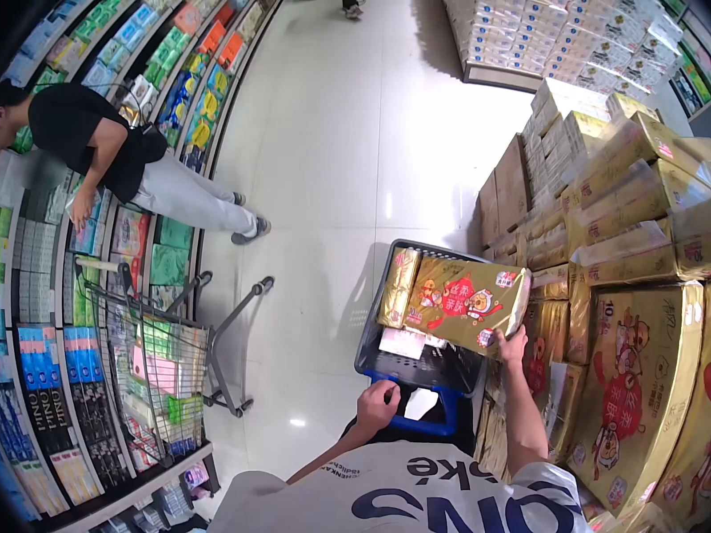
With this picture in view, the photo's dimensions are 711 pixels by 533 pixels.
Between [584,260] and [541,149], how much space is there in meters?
0.401

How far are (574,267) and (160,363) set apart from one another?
57.57 inches

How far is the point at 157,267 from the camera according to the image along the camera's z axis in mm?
1257

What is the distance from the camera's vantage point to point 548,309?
1.948 feet

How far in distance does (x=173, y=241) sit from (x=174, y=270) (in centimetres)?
17.7

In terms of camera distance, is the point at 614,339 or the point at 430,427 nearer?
the point at 614,339

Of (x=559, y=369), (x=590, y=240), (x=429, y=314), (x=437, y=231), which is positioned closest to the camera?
(x=590, y=240)

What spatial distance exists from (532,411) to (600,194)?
1.445ft

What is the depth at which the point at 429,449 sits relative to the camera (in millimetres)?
338

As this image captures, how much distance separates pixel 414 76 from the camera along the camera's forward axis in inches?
57.11

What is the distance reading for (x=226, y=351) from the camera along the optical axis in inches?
60.81

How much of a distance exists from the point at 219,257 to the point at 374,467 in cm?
162.8

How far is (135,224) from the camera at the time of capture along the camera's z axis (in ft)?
3.590

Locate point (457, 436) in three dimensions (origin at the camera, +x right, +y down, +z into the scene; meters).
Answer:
(0.237, 0.402, 0.523)

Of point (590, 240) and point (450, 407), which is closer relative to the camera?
point (590, 240)

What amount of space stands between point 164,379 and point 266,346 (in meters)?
0.640

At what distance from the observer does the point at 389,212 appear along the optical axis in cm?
141.3

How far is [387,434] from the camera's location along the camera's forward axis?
20.78 inches

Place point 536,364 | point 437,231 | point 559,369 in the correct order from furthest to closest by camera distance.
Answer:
point 437,231
point 536,364
point 559,369

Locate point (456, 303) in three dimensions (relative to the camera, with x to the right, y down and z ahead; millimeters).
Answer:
(311, 114, 806)

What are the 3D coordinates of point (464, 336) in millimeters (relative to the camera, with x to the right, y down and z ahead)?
(317, 204, 741)

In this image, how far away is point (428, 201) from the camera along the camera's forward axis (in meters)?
1.374
